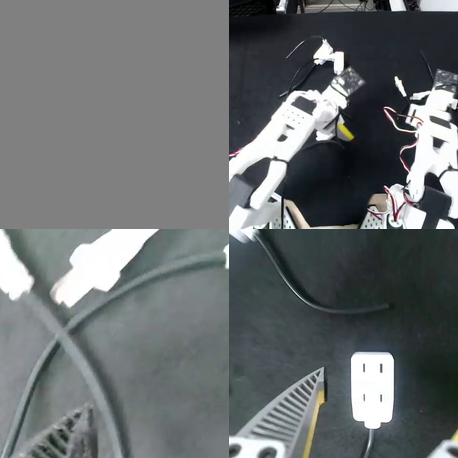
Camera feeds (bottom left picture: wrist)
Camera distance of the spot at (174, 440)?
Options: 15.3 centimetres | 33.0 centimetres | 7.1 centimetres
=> 15.3 centimetres
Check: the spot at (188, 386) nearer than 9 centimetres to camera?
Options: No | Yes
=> No
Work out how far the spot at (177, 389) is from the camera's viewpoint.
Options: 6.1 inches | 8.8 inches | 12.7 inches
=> 6.1 inches
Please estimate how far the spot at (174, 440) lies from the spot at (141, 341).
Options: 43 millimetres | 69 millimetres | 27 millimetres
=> 43 millimetres
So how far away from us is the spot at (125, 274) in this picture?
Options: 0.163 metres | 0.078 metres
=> 0.163 metres
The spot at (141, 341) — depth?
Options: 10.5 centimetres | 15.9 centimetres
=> 15.9 centimetres
